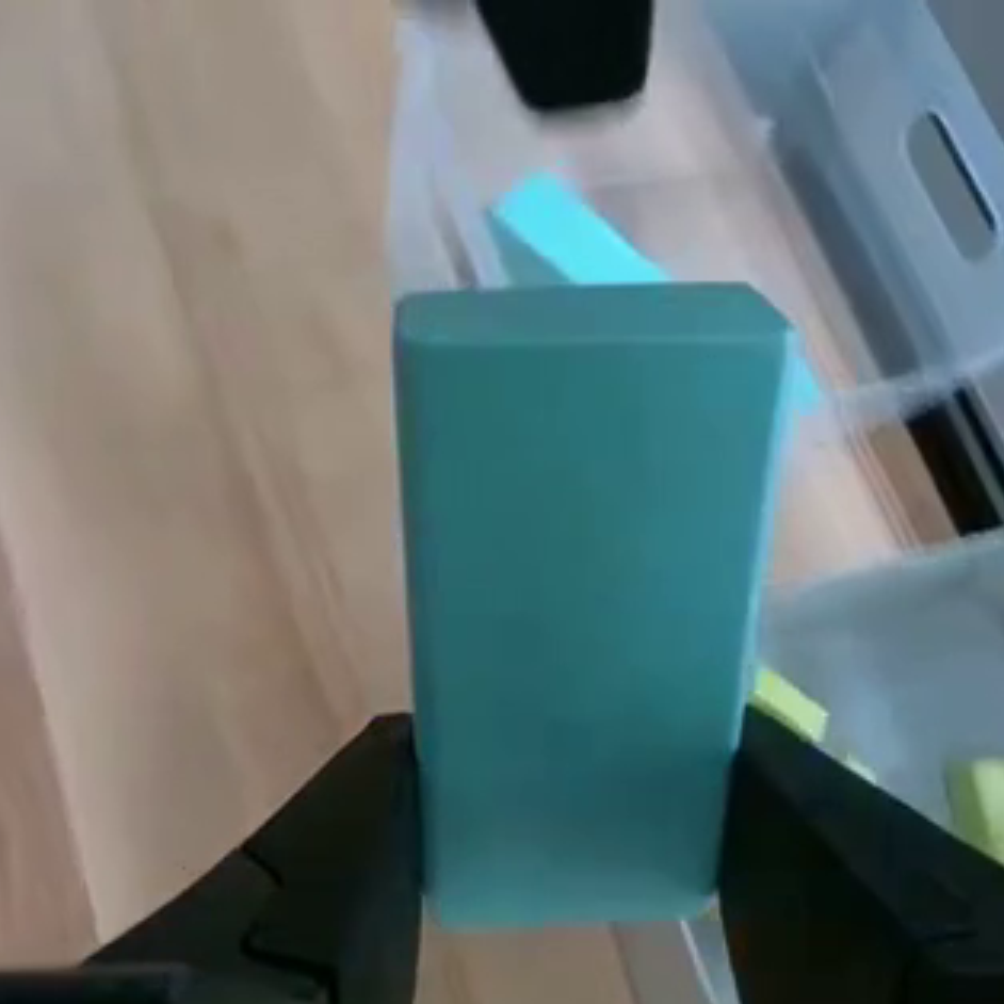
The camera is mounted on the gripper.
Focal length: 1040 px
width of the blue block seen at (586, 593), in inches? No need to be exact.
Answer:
Approximately 1 inch.
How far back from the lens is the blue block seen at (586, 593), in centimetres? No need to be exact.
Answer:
Its depth is about 9 centimetres.
